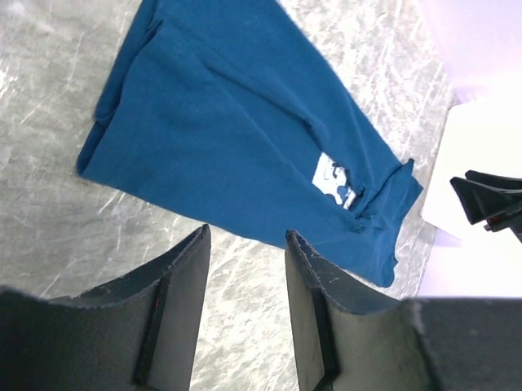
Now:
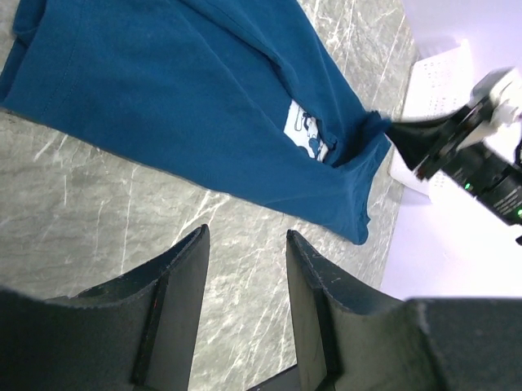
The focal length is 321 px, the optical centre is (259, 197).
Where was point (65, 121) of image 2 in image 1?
[125, 183]
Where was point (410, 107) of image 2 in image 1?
[445, 150]
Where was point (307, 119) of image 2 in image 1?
[336, 168]
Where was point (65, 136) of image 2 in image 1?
[123, 194]
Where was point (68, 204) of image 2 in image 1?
[120, 249]
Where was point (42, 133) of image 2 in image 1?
[106, 192]
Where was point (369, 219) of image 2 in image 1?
[396, 261]
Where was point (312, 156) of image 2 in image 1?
[339, 203]
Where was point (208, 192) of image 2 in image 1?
[238, 238]
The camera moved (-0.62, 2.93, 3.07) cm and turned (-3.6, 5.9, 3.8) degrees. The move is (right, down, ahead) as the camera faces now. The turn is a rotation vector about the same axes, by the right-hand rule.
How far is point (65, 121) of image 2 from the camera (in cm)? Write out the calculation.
Match in image 1: (125, 183)
Lens distortion: small
With the camera's turn undone = (125, 183) rotated by (3.6, -5.9, -3.8) degrees = (82, 172)
Disparity in y = 172 - 121 = 51 px
Pixels from centre = 172 - 197 = -25 px
Depth = (focal length × move down - pixels from centre × move ahead) / disparity = (321 × 2.93 - (-25) × 3.07) / 51 = (940.53 - (-76.75)) / 51 = 1017.28 / 51 = 19.9 cm
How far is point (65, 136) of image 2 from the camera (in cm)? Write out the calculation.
Match in image 1: (123, 194)
Lens distortion: small
With the camera's turn undone = (123, 194) rotated by (3.6, -5.9, -3.8) degrees = (81, 184)
Disparity in y = 184 - 136 = 48 px
Pixels from centre = 184 - 197 = -13 px
Depth = (focal length × move down - pixels from centre × move ahead) / disparity = (321 × 2.93 - (-13) × 3.07) / 48 = (940.53 - (-39.91)) / 48 = 980.44 / 48 = 20.4 cm
